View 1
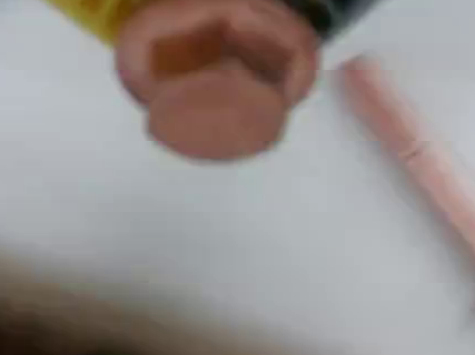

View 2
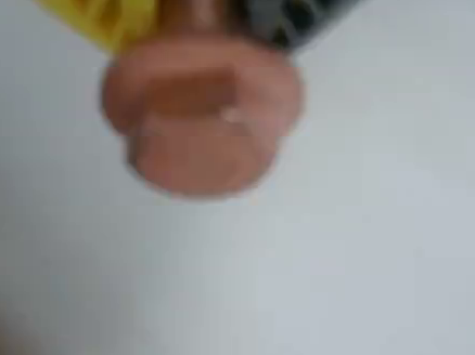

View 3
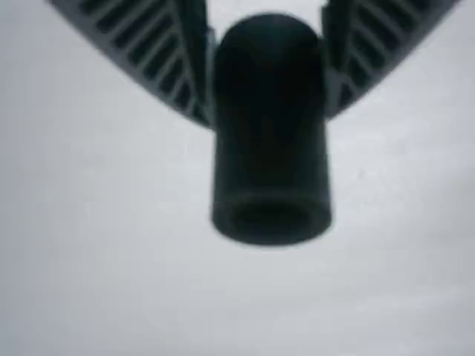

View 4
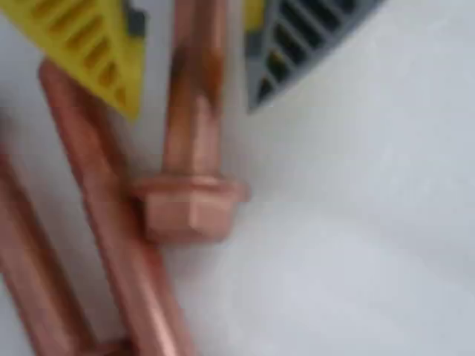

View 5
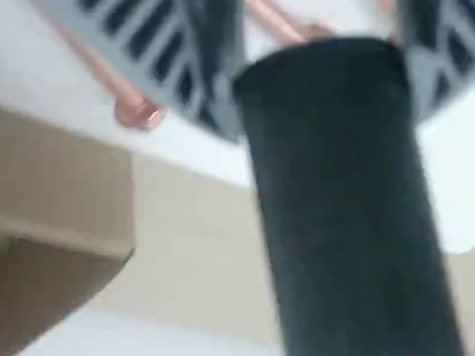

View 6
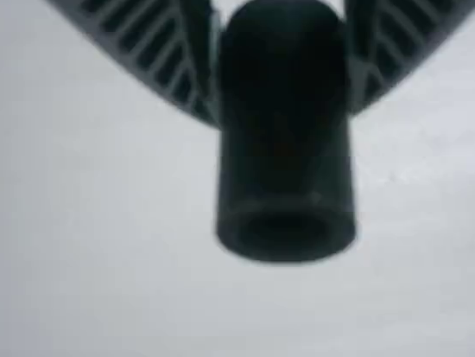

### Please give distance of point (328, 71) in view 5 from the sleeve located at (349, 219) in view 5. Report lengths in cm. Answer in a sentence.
It comes to 2.7 centimeters.

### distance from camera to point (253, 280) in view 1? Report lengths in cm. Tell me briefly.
Somewhere near 29.1 centimeters.

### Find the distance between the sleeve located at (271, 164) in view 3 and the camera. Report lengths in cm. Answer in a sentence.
It's 8.4 centimeters away.

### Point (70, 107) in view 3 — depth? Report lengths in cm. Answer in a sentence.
The depth is 21.7 centimeters.

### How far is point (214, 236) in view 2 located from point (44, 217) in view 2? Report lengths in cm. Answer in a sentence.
I'd say 5.7 centimeters.

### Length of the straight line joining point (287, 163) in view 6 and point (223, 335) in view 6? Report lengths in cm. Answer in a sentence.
My estimate is 18.4 centimeters.

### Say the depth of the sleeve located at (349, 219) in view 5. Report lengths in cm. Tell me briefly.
9.1 centimeters from the camera.

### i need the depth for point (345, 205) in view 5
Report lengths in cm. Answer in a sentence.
I'd say 9.2 centimeters.

